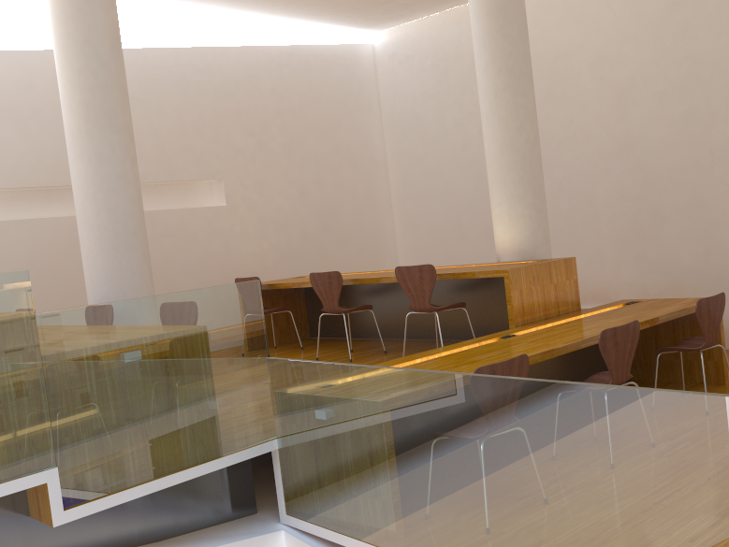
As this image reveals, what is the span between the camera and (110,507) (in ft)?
11.2

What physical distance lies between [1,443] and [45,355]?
354mm

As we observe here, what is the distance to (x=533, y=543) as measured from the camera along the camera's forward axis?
2.74 meters

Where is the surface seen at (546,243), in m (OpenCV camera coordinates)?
(1.40, -0.23, 6.28)

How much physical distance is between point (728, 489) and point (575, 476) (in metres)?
0.52

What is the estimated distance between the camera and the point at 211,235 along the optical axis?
26.5 ft

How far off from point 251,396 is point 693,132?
4748 millimetres

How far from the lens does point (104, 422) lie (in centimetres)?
341

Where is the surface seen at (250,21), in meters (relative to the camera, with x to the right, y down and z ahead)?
(-1.16, -2.57, 8.56)

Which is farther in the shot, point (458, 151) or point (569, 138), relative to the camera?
point (458, 151)

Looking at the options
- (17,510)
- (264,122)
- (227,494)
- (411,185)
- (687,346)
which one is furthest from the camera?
(411,185)

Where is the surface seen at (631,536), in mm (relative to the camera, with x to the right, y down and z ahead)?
(791, 780, 2423)

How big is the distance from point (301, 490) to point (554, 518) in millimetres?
1554

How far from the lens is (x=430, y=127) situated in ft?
29.8

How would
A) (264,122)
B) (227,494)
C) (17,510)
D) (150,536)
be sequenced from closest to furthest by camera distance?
(17,510) → (150,536) → (227,494) → (264,122)

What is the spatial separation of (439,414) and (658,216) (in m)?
4.85

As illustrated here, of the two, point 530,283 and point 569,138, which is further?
point 569,138

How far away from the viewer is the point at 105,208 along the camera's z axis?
5420mm

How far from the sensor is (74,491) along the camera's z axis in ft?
10.8

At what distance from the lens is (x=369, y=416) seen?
3401 mm

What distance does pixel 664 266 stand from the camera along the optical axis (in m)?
7.19

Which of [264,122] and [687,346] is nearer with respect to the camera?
[687,346]

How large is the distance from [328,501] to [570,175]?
197 inches
